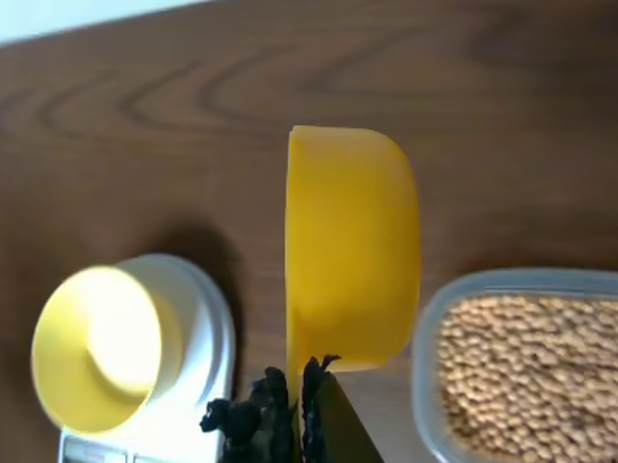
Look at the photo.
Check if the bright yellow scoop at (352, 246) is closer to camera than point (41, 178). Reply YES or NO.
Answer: YES
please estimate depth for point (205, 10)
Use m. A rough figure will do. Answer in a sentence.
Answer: The distance from the camera to point (205, 10) is 0.49m.
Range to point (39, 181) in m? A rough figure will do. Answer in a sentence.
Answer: The distance from the camera to point (39, 181) is 0.52m.
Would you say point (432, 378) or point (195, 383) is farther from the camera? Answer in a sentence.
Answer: Between point (195, 383) and point (432, 378), the one that lies farther from the camera is point (195, 383).
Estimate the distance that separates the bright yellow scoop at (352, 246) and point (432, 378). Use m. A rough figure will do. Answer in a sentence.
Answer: The actual distance between the bright yellow scoop at (352, 246) and point (432, 378) is close to 0.23m.
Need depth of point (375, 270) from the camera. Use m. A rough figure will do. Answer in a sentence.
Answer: From where the picture was taken, point (375, 270) is about 0.10m away.
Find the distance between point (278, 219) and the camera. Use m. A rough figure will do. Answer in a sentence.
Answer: Measured from the camera, point (278, 219) is 0.42m away.
